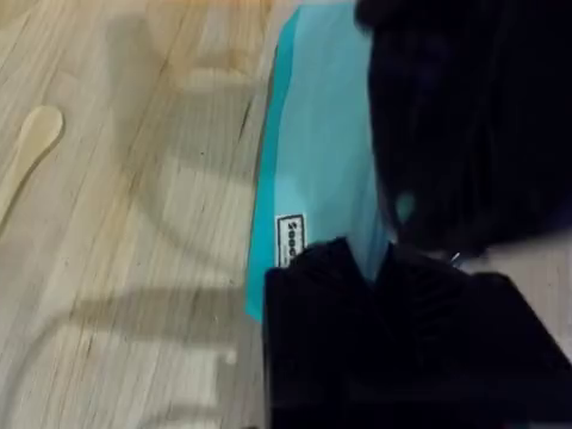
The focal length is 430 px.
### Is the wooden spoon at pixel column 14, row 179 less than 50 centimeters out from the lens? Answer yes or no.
Yes

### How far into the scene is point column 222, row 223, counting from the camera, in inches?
10.9

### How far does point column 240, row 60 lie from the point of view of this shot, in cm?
31.2

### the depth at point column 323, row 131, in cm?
22.5

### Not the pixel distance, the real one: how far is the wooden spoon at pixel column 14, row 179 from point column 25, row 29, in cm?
11.7

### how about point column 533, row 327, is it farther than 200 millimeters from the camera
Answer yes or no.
No

